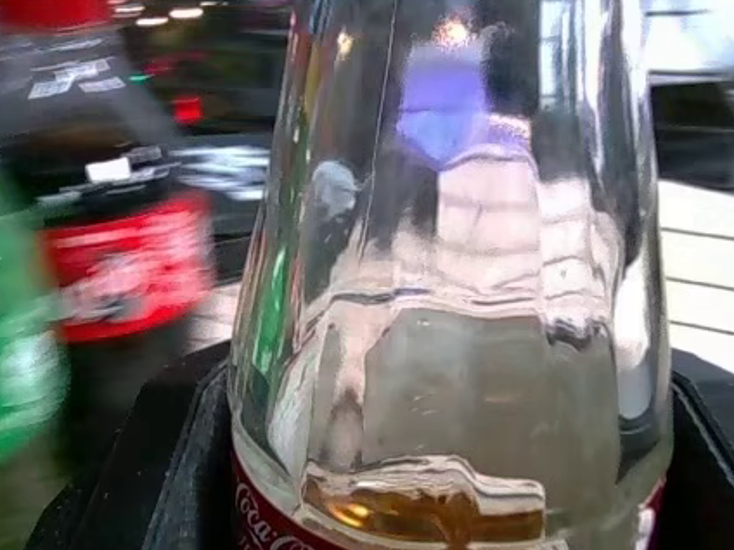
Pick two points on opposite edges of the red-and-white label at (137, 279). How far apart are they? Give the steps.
Real span: about 3.0 cm
Endpoints: (122, 218), (150, 327)
Apparent span = sqrt((150 - 122)^2 + (327 - 218)^2) = 113 px
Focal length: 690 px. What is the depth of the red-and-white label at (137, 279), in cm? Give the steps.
Depth = focal length * real span / apparent span = 690 * 3.0 / 113 = 18.3 cm
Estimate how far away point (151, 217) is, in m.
0.178
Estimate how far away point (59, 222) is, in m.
0.166
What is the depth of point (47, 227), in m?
0.165
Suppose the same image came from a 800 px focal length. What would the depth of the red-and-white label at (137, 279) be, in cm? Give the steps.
Depth = focal length * real span / apparent span = 800 * 3.0 / 113 = 21.2 cm
